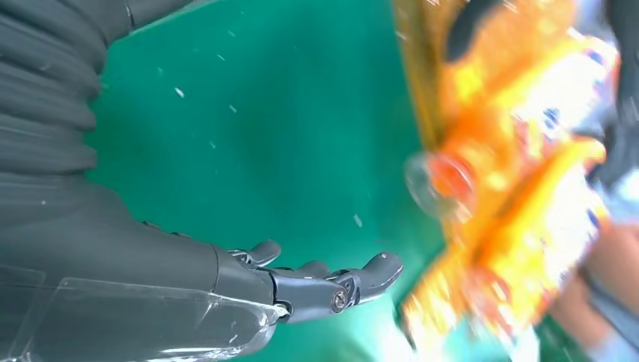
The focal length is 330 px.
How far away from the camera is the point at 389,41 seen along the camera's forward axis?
0.254m

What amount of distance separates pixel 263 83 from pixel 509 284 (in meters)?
0.361

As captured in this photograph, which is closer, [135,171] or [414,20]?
[135,171]

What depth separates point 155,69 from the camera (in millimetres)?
167

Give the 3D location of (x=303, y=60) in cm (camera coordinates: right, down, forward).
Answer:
(-1.0, -8.3, 21.5)

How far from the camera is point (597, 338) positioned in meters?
0.580

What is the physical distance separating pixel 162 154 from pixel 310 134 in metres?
0.099

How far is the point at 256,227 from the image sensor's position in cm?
22.6

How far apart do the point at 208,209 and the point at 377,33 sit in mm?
178

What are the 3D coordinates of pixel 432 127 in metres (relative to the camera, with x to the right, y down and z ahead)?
(0.109, -0.055, 0.311)

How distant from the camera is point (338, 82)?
9.28 inches

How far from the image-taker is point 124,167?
0.170m

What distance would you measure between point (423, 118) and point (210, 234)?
0.213 m

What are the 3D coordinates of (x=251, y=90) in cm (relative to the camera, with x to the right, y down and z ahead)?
(-4.1, -5.8, 19.9)

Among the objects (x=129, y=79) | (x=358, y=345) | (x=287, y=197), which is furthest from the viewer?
(x=358, y=345)

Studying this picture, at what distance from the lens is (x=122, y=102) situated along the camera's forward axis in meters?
0.162

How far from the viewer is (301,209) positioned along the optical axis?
9.66 inches

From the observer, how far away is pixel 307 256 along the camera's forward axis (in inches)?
10.25

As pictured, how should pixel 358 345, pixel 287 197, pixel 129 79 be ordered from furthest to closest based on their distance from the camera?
pixel 358 345
pixel 287 197
pixel 129 79

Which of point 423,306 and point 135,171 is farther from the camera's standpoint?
point 423,306

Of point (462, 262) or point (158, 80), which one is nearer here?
point (158, 80)

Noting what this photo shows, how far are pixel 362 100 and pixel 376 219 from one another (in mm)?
109

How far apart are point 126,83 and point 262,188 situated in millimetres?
99
